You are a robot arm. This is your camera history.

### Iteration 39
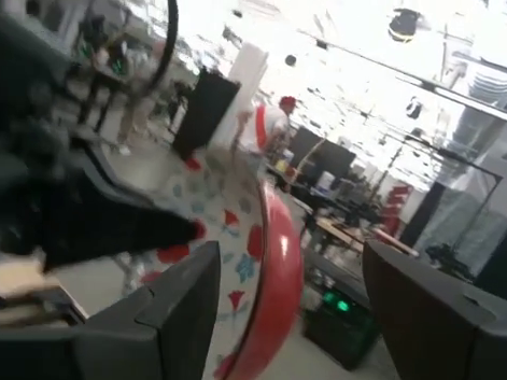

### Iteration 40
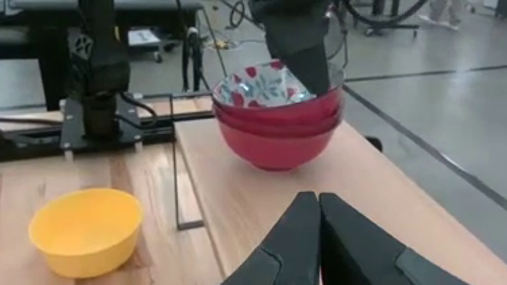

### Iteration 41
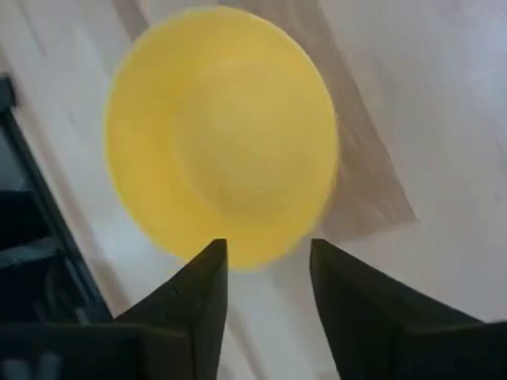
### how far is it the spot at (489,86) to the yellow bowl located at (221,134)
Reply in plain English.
Around 0.4 feet.

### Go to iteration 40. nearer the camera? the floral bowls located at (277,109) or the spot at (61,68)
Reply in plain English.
The floral bowls located at (277,109) is in front.

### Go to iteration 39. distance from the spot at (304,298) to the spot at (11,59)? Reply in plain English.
They're about 11.2 feet apart.

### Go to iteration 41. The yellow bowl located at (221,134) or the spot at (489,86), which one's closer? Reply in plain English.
It looks like the spot at (489,86) is nearer.

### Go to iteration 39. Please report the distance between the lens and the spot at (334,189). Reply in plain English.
Its depth is about 11.3 feet.

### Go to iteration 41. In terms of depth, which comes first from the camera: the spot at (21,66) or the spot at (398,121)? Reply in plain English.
The spot at (398,121), it seems.

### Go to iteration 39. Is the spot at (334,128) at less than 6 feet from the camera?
no

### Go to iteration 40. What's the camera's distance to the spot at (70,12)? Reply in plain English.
The spot at (70,12) sits about 3.5 feet away.

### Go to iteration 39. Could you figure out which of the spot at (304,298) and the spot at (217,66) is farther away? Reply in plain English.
The spot at (217,66), it's more distant.

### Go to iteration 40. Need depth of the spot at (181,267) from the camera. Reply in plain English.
Around 1.7 feet.

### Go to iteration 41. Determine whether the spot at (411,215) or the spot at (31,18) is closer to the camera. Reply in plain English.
The spot at (411,215) is nearer.

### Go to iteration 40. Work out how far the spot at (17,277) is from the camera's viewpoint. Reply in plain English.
1.6 feet, roughly.

